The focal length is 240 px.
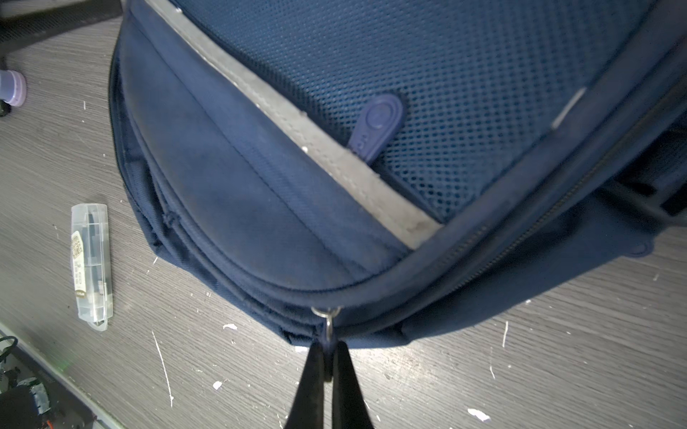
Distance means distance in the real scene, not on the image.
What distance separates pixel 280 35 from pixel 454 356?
0.681ft

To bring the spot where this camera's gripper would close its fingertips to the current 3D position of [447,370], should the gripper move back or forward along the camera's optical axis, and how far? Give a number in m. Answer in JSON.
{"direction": "forward", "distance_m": 0.078}

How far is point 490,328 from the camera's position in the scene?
163mm

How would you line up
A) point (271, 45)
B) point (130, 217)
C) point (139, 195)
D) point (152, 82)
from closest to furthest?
point (271, 45) < point (152, 82) < point (139, 195) < point (130, 217)

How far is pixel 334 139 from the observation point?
0.080 metres

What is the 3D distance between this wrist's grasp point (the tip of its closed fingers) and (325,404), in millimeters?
128

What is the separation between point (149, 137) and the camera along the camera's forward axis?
0.122 metres

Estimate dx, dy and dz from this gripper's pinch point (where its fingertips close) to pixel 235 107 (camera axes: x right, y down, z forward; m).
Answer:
(-0.038, -0.093, 0.007)

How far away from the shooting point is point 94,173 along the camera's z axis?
0.294 metres

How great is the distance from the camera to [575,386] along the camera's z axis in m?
0.149

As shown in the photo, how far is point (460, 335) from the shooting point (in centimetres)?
16.8

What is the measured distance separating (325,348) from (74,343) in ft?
1.405

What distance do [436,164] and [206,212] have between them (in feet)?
0.294

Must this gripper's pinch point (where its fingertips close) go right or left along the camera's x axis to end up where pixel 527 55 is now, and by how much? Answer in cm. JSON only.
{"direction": "right", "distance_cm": 5.3}

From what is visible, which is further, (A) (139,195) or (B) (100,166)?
(B) (100,166)

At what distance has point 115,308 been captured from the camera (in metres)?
0.289

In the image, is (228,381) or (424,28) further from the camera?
(228,381)

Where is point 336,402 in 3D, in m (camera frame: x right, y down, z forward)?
(0.002, 0.048, 0.066)

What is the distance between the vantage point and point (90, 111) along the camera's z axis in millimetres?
293

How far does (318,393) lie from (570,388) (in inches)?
7.14

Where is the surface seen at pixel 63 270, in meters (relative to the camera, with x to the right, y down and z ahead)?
(-0.358, 0.069, 0.322)

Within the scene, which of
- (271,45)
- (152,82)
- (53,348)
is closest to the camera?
(271,45)

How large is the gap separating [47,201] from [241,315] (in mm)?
338

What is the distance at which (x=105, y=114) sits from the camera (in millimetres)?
285

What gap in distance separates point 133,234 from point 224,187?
251mm

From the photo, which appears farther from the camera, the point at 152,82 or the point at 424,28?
the point at 152,82

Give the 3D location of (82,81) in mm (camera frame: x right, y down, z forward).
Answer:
(-305, -156, 297)
